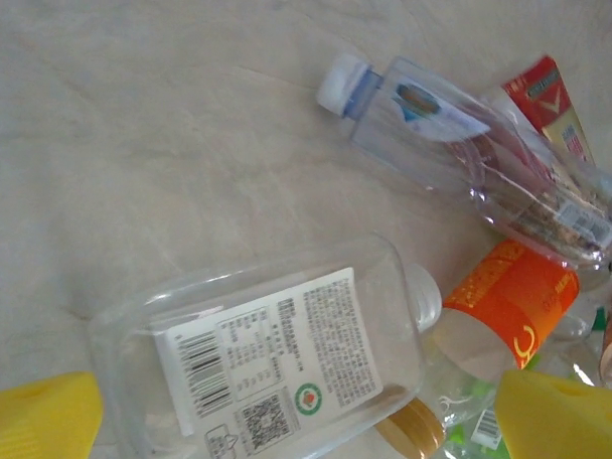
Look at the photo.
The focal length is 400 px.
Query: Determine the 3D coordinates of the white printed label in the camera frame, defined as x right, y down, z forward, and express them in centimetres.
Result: [-0.9, 5.2, 15.8]
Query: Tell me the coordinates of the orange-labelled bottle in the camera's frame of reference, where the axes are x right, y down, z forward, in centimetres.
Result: [12.1, 3.4, 22.3]
